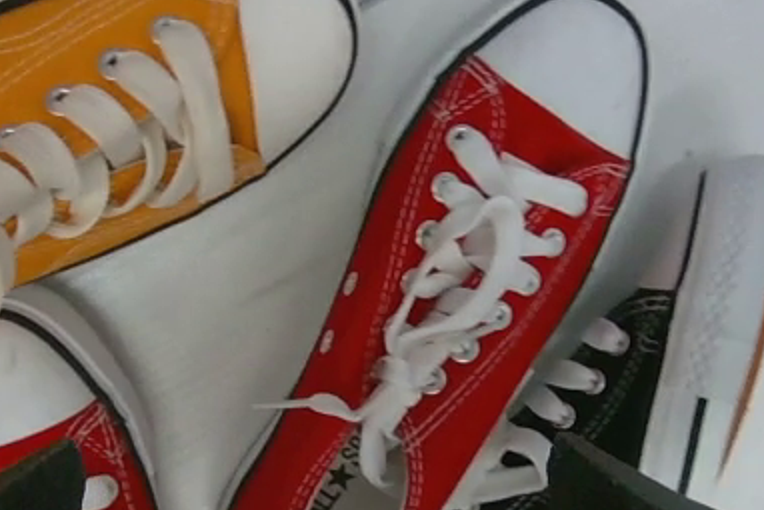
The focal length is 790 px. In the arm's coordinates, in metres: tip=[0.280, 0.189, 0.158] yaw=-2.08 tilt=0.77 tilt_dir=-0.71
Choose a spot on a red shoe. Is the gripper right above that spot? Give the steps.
Red shoe: pixel (473, 277)
Where the gripper would land: (239, 356)
Gap right in the picture: about 0.072 m
Gap up in the picture: about 0.030 m
Picture right, in the arm's axes = (cos(yaw), sin(yaw)) = (cos(-2.08), sin(-2.08)) = (-0.487, -0.873)
Picture up, in the arm's axes = (-sin(yaw), cos(yaw)) = (0.873, -0.487)
Move = gap right * picture right + gap up * picture up = 0.072 * (-0.487, -0.873) + 0.030 * (0.873, -0.487) = (-0.009, -0.077) m
Target = tip + move = (0.280, 0.189) + (-0.009, -0.077) = (0.271, 0.112) m
Distance to move = sqrt((-0.009)^2 + (-0.077)^2) = 0.078 m
Lined up (within 0.02 m)? 0.078 >= 0.02, so no
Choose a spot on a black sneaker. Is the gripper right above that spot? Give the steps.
Black sneaker: pixel (659, 383)
Where the gripper would land: (239, 356)
Gap right in the picture: about 0.133 m
Gap up in the picture: about -0.005 m
Picture right, in the arm's axes = (cos(yaw), sin(yaw)) = (cos(-2.08), sin(-2.08)) = (-0.487, -0.873)
Picture up, in the arm's axes = (-sin(yaw), cos(yaw)) = (0.873, -0.487)
Move = gap right * picture right + gap up * picture up = 0.133 * (-0.487, -0.873) + (-0.005) * (0.873, -0.487) = (-0.069, -0.114) m
Target = tip + move = (0.280, 0.189) + (-0.069, -0.114) = (0.211, 0.075) m
Distance to move = sqrt((-0.069)^2 + (-0.114)^2) = 0.133 m
Lined up (within 0.02 m)? 0.133 >= 0.02, so no
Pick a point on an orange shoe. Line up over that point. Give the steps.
Orange shoe: pixel (143, 63)
Where the gripper would land: (239, 356)
Gap right in the picture: about -0.030 m
Gap up in the picture: about 0.086 m
Picture right, in the arm's axes = (cos(yaw), sin(yaw)) = (cos(-2.08), sin(-2.08)) = (-0.487, -0.873)
Picture up, in the arm's axes = (-sin(yaw), cos(yaw)) = (0.873, -0.487)
Move = gap right * picture right + gap up * picture up = -0.030 * (-0.487, -0.873) + 0.086 * (0.873, -0.487) = (0.090, -0.016) m
Target = tip + move = (0.280, 0.189) + (0.090, -0.016) = (0.370, 0.173) m
Distance to move = sqrt(0.090^2 + (-0.016)^2) = 0.091 m
Lined up before the move (within 0.02 m)? 0.091 >= 0.02, so no
